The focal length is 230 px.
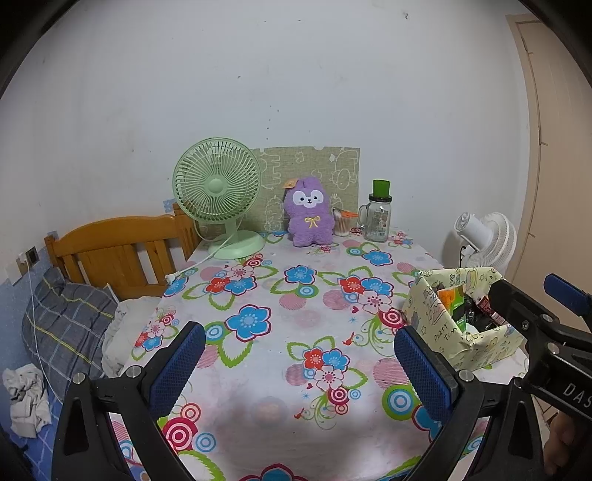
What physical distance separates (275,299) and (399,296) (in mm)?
259

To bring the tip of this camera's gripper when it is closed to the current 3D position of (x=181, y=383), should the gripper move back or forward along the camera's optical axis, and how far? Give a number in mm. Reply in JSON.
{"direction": "back", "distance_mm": 52}

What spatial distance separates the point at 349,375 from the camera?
0.288 m

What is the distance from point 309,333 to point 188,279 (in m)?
0.340

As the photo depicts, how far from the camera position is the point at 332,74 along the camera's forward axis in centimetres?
55.7

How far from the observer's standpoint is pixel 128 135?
555 mm

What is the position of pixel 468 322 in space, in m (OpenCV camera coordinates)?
(0.278, 0.105, 0.286)

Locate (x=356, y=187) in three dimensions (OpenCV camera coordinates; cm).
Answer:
(20.3, -24.8, 74.6)

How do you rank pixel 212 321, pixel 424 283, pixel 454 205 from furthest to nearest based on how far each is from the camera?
pixel 454 205, pixel 212 321, pixel 424 283

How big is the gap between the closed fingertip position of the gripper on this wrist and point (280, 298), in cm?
33.1

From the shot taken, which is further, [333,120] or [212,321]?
[333,120]

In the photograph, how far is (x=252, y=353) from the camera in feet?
1.087

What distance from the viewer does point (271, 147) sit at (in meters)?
0.663

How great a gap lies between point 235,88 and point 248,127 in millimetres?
147

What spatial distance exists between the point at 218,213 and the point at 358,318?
1.297ft

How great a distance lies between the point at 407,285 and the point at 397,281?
2.5 centimetres

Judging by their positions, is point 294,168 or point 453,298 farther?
point 294,168

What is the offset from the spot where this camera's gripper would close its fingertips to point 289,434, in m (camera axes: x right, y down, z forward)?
(-0.010, 0.175, 0.081)

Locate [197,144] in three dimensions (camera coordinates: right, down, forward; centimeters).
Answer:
(-23.0, -25.9, 43.6)

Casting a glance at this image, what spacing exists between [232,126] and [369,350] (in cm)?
70.9

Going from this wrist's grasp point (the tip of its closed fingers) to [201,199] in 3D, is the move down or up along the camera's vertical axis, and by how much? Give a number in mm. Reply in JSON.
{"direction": "up", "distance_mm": 174}

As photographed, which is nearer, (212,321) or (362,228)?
(212,321)

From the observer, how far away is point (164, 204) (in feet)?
2.287

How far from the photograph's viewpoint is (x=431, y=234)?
2.802ft

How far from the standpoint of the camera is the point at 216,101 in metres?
0.566

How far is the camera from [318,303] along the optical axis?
0.437 m

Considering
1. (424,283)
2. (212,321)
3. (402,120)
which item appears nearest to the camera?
(424,283)
